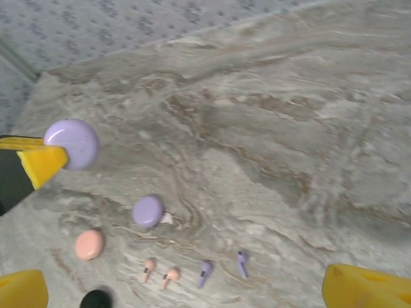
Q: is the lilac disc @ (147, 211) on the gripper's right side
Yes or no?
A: no
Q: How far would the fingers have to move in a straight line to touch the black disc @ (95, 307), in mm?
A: 355 mm in a straight line.
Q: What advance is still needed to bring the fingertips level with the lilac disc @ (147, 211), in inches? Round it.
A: 11 in or so.
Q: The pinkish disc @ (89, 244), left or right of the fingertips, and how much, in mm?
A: It's 145 mm to the left.
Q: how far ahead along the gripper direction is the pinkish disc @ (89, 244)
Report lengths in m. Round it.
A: Roughly 0.28 m ahead of the tips.
